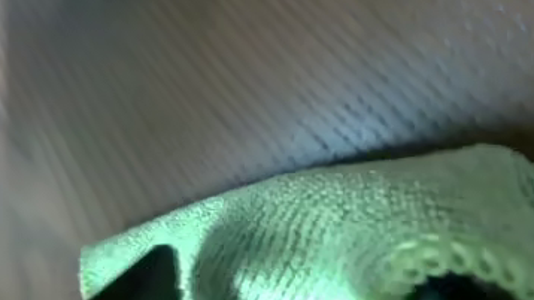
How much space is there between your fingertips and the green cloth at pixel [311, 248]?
0.8 cm
